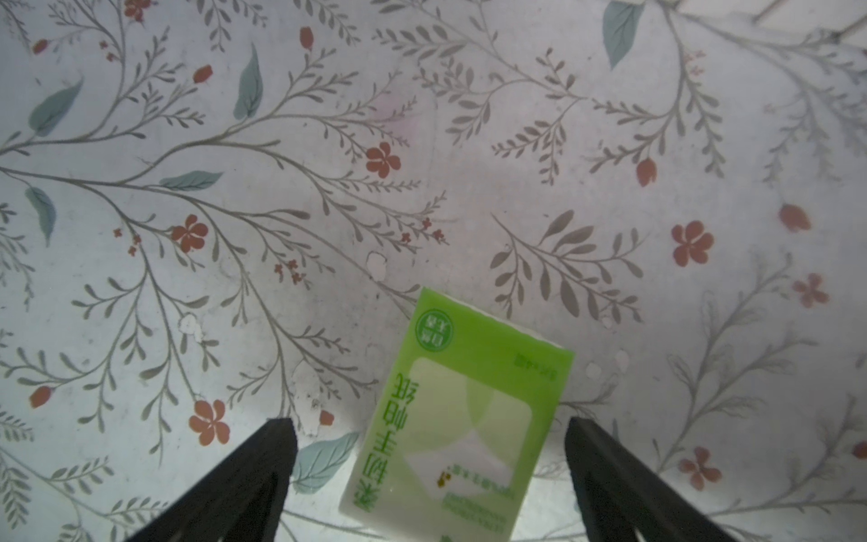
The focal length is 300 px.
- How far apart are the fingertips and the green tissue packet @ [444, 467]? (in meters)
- 0.011 m
